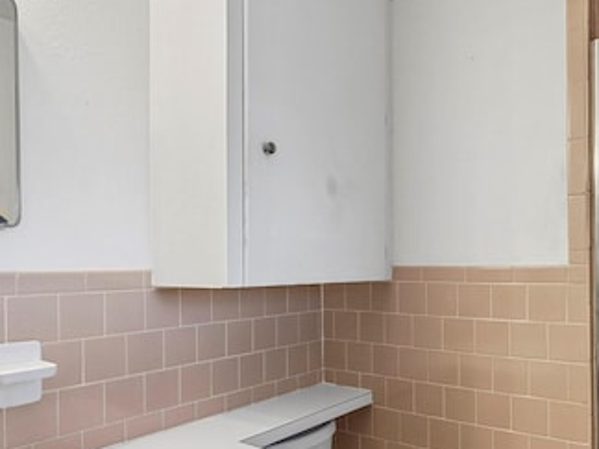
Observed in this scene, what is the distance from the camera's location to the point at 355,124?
1.60 metres

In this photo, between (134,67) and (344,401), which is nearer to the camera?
(134,67)

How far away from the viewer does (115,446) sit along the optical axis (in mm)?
1300

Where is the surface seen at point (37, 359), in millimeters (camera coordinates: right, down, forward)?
(-549, 291, 1187)

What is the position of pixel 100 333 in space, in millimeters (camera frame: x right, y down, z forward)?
(-460, 261, 1301)

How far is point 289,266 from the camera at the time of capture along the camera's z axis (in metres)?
1.36

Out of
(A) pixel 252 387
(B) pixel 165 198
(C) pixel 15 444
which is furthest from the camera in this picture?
(A) pixel 252 387

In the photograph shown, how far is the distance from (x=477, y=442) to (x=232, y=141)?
3.70 feet

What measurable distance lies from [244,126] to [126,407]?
2.42 feet

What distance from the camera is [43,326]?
121cm

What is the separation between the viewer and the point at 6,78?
1.19m

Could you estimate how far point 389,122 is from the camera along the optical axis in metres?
1.76

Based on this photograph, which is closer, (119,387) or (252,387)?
(119,387)

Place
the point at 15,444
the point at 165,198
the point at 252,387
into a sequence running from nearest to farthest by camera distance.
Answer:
the point at 15,444 → the point at 165,198 → the point at 252,387

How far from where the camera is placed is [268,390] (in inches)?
66.5

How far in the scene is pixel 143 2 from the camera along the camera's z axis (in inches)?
55.9

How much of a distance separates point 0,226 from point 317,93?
80 cm

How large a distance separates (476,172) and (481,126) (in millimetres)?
136

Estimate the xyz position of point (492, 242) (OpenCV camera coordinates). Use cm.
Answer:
(58, 6, 154)

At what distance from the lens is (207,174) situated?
4.16ft

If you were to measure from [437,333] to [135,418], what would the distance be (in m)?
0.90

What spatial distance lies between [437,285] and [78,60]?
114 centimetres

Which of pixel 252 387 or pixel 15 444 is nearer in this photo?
pixel 15 444
